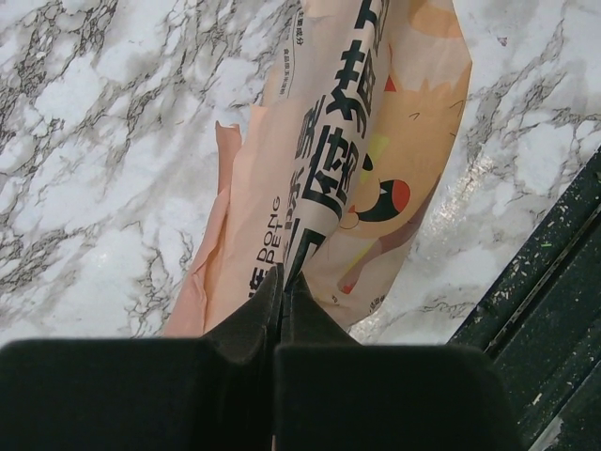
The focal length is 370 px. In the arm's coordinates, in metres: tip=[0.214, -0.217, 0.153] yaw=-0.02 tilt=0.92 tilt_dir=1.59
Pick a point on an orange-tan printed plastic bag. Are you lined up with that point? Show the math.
Orange-tan printed plastic bag: pixel (329, 185)
Going straight down, the gripper lands at: (303, 262)
Error right in the picture: about 0.016 m
Error up in the picture: about 0.032 m
Picture right, in the arm's axes = (cos(yaw), sin(yaw)) = (cos(-0.02), sin(-0.02)) = (1.000, -0.020)
Picture up, in the arm's axes = (-sin(yaw), cos(yaw)) = (0.020, 1.000)
Move = error right * picture right + error up * picture up = 0.016 * (1.000, -0.020) + 0.032 * (0.020, 1.000) = (0.017, 0.032) m
Target = tip + move = (0.214, -0.217) + (0.017, 0.032) = (0.231, -0.185) m
Distance to move = sqrt(0.017^2 + 0.032^2) = 0.036 m
Lined up (within 0.02 m)? 0.036 >= 0.02, so no
